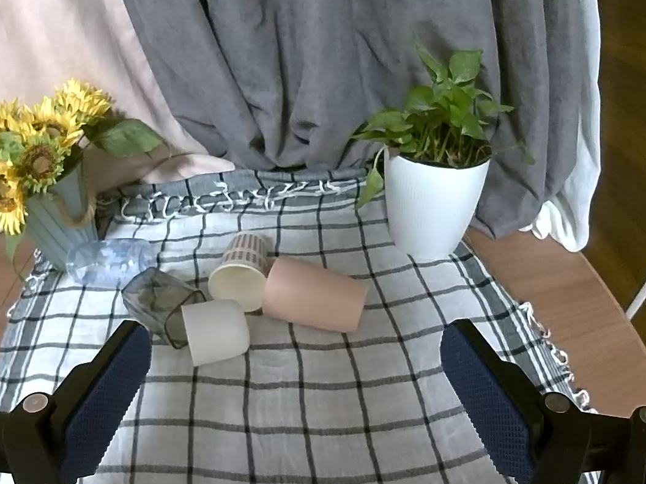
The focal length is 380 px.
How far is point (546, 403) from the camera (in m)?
0.064
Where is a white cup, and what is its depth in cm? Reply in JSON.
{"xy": [216, 332], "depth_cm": 36.2}
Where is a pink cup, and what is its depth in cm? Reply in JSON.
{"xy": [314, 295], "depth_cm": 39.5}
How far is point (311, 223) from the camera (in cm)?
58.0
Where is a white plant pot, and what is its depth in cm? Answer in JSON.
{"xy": [434, 205], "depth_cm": 43.6}
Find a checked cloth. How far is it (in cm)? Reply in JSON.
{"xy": [290, 440], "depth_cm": 31.3}
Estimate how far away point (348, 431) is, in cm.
31.7
